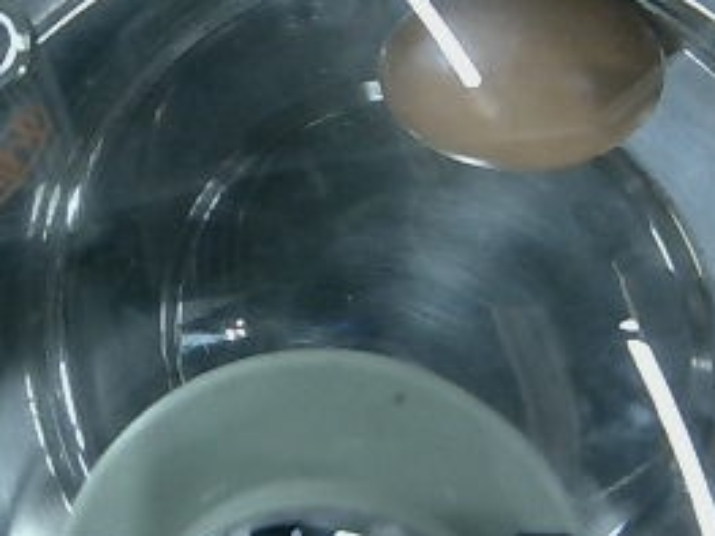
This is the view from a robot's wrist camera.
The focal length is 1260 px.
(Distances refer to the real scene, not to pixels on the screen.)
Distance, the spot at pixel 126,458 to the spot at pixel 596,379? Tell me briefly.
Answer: I'd say 11.9 cm.
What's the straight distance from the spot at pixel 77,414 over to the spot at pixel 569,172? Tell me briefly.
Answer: Somewhere around 10.5 cm.
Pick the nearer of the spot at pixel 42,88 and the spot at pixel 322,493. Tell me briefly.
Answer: Should be the spot at pixel 322,493.
